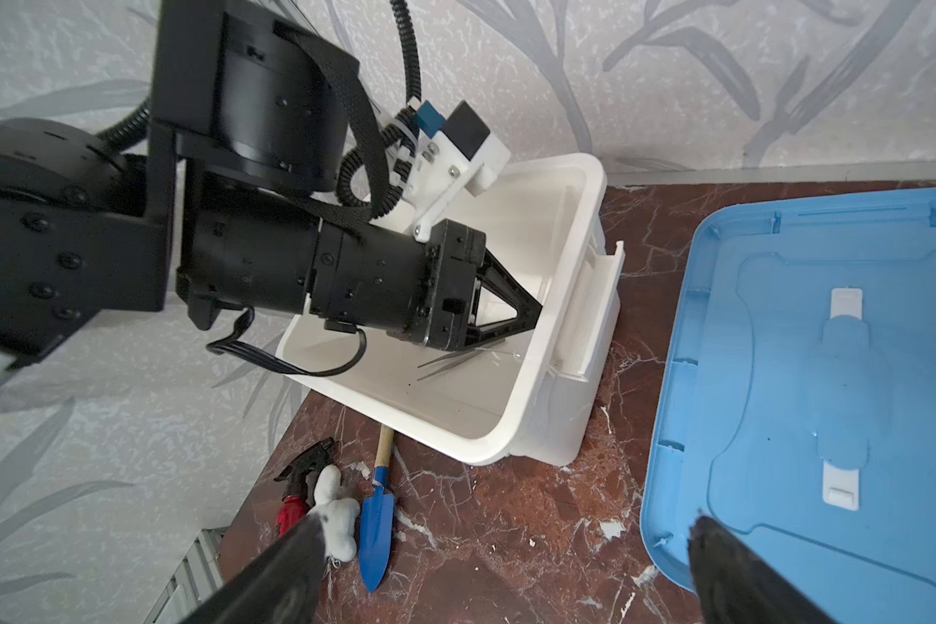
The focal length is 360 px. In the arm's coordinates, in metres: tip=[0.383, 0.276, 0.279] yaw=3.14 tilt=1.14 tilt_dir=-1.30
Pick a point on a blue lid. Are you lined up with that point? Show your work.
Blue lid: pixel (820, 414)
Where the gripper would land if lowered vertically: (663, 566)
Gap right in the picture ≈ 0.137 m
Gap up in the picture ≈ 0.088 m
Picture right, in the arm's axes = (cos(yaw), sin(yaw)) = (cos(3.14), sin(3.14)) = (-1.000, 0.002)
Picture up, in the arm's axes = (-sin(yaw), cos(yaw)) = (-0.002, -1.000)
Move = gap right · picture right + gap up · picture up = 0.137 · (-1.000, 0.002) + 0.088 · (-0.002, -1.000) = (-0.137, -0.088) m
Goal = tip + move = (0.383, 0.276) + (-0.137, -0.088) = (0.246, 0.188) m
Length of the move = √((-0.137)² + (-0.088)²) = 0.163 m
Lined up (within 0.02 m)? 0.163 ≥ 0.02, so no
